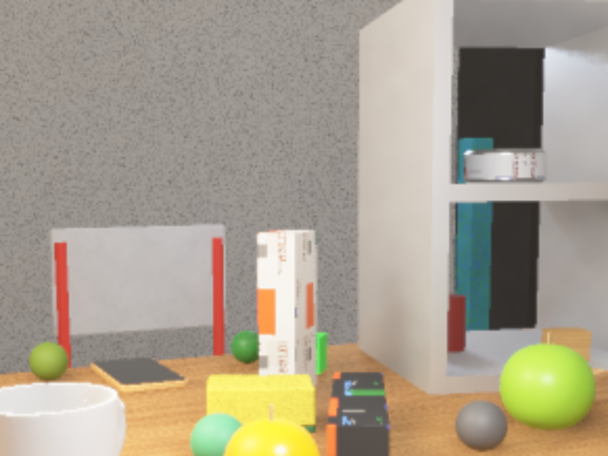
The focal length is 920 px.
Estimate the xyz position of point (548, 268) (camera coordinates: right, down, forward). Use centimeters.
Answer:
(31.8, 5.5, 121.3)

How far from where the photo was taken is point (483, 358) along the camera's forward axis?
1.021 m

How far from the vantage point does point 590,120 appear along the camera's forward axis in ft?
3.651

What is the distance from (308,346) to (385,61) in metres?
0.350

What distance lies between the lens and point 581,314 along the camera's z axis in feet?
3.686

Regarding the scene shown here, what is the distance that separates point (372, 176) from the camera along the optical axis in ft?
3.684

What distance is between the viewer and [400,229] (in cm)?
101.4

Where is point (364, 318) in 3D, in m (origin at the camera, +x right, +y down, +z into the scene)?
(0.077, 0.116, 1.165)

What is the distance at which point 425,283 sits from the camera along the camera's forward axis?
0.930 m

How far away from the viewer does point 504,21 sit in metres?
1.039

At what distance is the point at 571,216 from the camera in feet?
3.785

